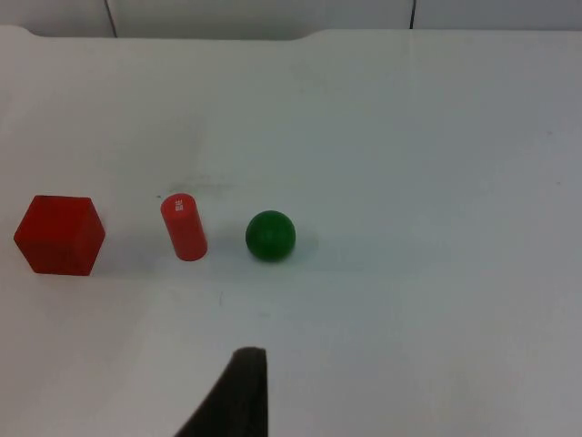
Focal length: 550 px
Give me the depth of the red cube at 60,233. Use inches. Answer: approx. 17.7 inches
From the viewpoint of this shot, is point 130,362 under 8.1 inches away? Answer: no
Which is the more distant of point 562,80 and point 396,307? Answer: point 562,80
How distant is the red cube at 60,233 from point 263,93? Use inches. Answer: approx. 11.6 inches
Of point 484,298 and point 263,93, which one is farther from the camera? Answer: point 263,93
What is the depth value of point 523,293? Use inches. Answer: approx. 17.9 inches
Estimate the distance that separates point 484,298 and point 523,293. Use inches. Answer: approx. 1.3 inches
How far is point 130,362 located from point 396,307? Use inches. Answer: approx. 8.4 inches
